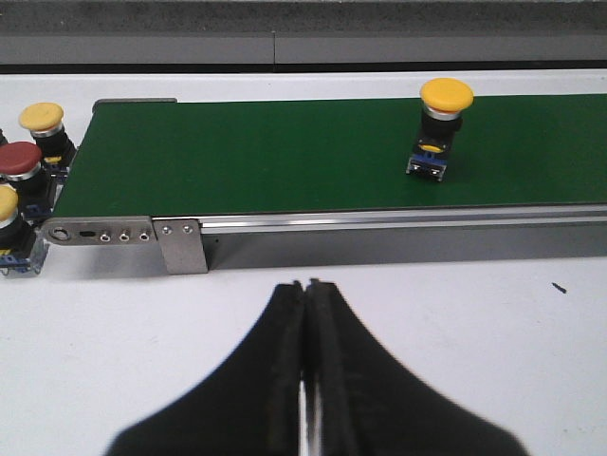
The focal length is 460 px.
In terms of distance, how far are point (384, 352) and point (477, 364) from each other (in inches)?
11.96

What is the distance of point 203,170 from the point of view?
38.7cm

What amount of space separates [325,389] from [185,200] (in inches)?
11.97

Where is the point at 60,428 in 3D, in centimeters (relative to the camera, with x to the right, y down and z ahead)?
(-16.2, 14.7, 31.2)

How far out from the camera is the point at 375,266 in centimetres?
40.9

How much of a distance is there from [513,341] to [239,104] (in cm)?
31.6

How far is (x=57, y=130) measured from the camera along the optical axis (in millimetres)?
433

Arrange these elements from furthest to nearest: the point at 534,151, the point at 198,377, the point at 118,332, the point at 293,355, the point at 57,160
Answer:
the point at 57,160 → the point at 534,151 → the point at 118,332 → the point at 198,377 → the point at 293,355

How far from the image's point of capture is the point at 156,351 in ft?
1.148

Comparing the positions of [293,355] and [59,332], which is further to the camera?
[59,332]

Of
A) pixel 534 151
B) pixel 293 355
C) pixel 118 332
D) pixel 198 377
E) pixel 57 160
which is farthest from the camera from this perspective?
pixel 57 160

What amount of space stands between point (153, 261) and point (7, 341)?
0.391 ft

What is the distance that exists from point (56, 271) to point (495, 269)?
1.239 feet

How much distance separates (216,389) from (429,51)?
61.7 cm

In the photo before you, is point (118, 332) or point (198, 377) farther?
point (118, 332)

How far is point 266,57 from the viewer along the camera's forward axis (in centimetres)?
61.2

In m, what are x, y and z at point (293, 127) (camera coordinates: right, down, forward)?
(-0.010, -0.073, 0.430)

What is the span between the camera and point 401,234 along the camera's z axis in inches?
17.11

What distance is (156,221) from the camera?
1.146 feet

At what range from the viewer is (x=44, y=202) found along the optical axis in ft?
1.340

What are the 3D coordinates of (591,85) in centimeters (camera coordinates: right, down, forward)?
(37.5, -15.8, 61.3)

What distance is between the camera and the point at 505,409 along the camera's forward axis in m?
0.328

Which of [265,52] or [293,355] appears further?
[265,52]
